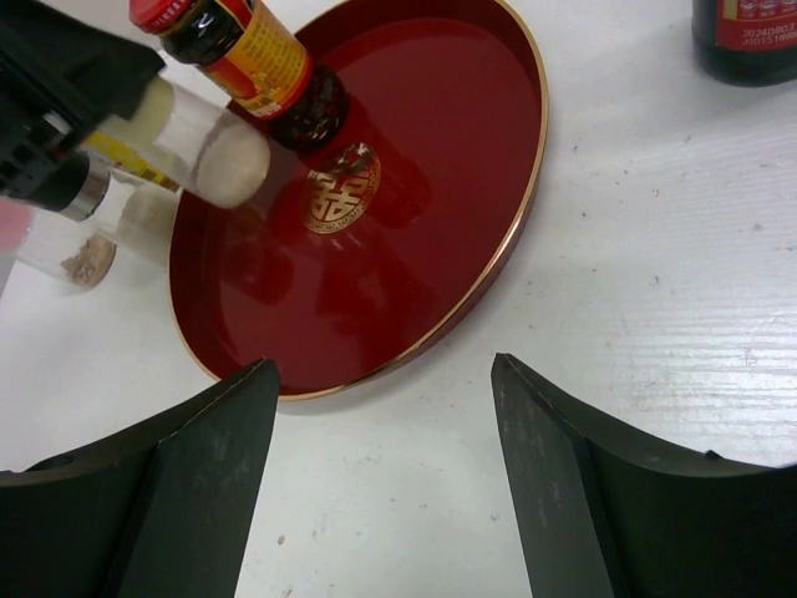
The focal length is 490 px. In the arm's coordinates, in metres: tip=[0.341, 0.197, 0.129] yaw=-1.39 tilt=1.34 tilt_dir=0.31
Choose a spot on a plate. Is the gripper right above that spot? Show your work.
Plate: pixel (341, 273)
Going straight down, the gripper lands at: (508, 424)
Offset right in the image ~ -0.095 m
Offset up in the image ~ 0.105 m
Image right, in the arm's axes = (cos(yaw), sin(yaw)) = (cos(-1.39), sin(-1.39)) = (0.180, -0.984)
Image up, in the arm's axes = (-sin(yaw), cos(yaw)) = (0.984, 0.180)
Move = offset right * image right + offset up * image up = -0.095 * (0.180, -0.984) + 0.105 * (0.984, 0.180) = (0.086, 0.112) m
Goal = tip + move = (0.341, 0.197) + (0.086, 0.112) = (0.427, 0.309) m
Length of the move = sqrt(0.086**2 + 0.112**2) = 0.141 m
Lined up (within 0.02 m)? 0.141 >= 0.02, so no
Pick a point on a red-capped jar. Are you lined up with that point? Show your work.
Red-capped jar: pixel (233, 40)
Going straight down, the gripper lands at: (508, 424)
Offset right in the image ~ -0.099 m
Offset up in the image ~ 0.212 m
Image right, in the arm's axes = (cos(yaw), sin(yaw)) = (cos(-1.39), sin(-1.39)) = (0.180, -0.984)
Image up, in the arm's axes = (-sin(yaw), cos(yaw)) = (0.984, 0.180)
Move = offset right * image right + offset up * image up = -0.099 * (0.180, -0.984) + 0.212 * (0.984, 0.180) = (0.191, 0.136) m
Goal = tip + move = (0.341, 0.197) + (0.191, 0.136) = (0.532, 0.333) m
Length of the move = sqrt(0.191**2 + 0.136**2) = 0.234 m
Lined up (within 0.02 m)? 0.234 >= 0.02, so no
